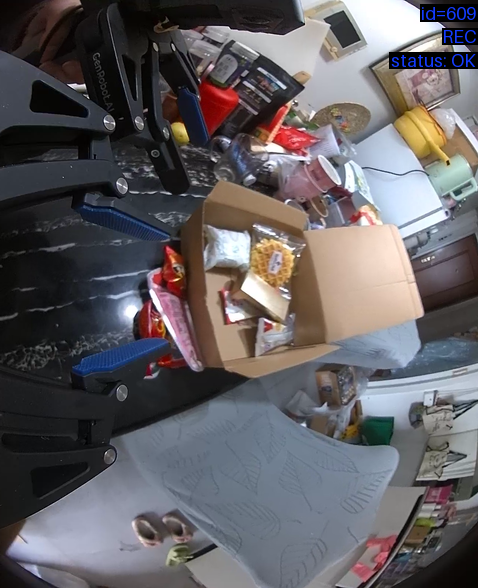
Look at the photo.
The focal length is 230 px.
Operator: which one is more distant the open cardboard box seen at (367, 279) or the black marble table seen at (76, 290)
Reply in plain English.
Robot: I think the open cardboard box.
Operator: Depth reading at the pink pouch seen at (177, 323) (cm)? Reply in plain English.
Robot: It's about 29 centimetres away.
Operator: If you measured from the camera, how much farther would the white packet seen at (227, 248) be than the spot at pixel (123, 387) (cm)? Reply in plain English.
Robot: Just about 29 centimetres.
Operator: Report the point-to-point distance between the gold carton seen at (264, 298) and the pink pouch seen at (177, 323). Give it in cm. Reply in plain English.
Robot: I get 15 centimetres.
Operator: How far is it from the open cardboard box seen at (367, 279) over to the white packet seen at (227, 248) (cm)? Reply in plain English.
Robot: roughly 29 centimetres
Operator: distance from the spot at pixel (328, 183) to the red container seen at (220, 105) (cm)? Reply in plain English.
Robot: My estimate is 30 centimetres.
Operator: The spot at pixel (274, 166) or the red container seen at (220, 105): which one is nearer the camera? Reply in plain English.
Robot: The red container seen at (220, 105).
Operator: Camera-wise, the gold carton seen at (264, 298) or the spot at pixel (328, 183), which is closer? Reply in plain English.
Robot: The gold carton seen at (264, 298), I think.
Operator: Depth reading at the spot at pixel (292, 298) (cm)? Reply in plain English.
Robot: Its depth is about 45 centimetres.
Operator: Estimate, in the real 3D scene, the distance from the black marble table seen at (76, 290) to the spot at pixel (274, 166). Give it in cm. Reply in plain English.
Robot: I'd say 48 centimetres.
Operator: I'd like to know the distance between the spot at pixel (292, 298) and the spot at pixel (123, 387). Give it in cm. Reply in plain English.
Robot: Best guess: 42 centimetres.
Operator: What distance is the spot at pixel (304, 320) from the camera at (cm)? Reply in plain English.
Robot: 43 centimetres.
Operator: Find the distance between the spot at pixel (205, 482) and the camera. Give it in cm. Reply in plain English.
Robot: It's 38 centimetres away.
